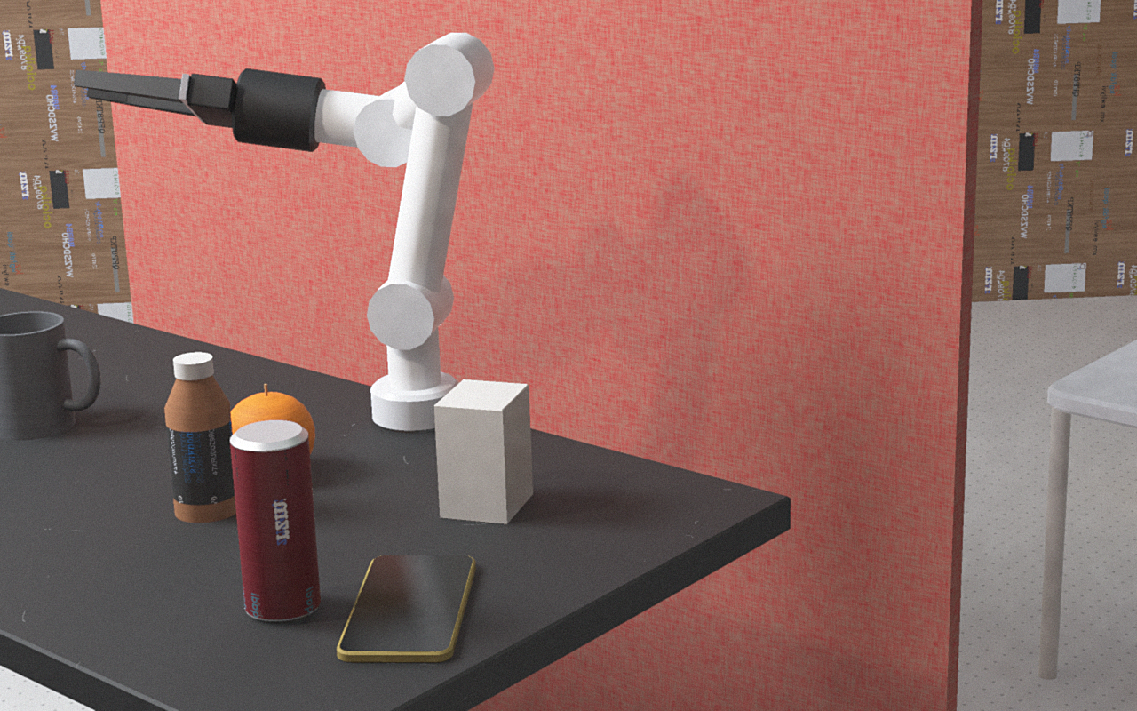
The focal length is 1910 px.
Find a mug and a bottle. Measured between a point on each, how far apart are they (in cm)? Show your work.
Mug: at (39, 376), depth ≈ 168.9 cm
Bottle: at (199, 442), depth ≈ 148.6 cm
Offset in the image plane ≈ 18.7 cm
Depth offset = 168.9 − 148.6 = 20.3 cm
Total distance = √(offset in the image plane² + depth offset²) = √(18.7² + 20.3²) = 27.6 cm
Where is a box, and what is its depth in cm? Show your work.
Location: (483, 451)
Edge pixels: (481, 381), (486, 522)
Span in pixels = √((486 − 481)² + (522 − 381)²) = 141 px
True span ≈ 11.1 cm
Depth = focal length × true span / span in pixels = 1910 × 11.1 / 141 = 150.4 cm
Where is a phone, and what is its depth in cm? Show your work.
Location: (408, 610)
Edge pixels: (352, 609), (465, 609)
Span in pixels = 465 − 352 = 113 px
True span ≈ 7.9 cm
Depth = focal length × true span / span in pixels = 1910 × 7.9 / 113 = 133.5 cm
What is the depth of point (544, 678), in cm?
213.6
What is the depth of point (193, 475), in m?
1.494
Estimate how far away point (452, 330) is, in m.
2.091
